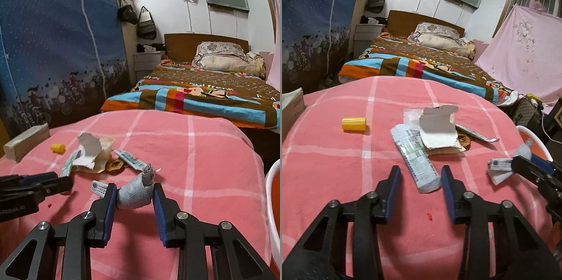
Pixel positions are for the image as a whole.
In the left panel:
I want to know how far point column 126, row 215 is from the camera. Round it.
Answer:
13 centimeters
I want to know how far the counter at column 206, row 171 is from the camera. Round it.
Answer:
16 centimeters
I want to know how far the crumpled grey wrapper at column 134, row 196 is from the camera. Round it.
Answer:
10 centimeters
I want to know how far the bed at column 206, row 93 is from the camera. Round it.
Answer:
64 centimeters
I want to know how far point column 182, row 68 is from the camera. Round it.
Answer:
165 centimeters
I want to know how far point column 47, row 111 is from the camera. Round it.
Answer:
76 centimeters
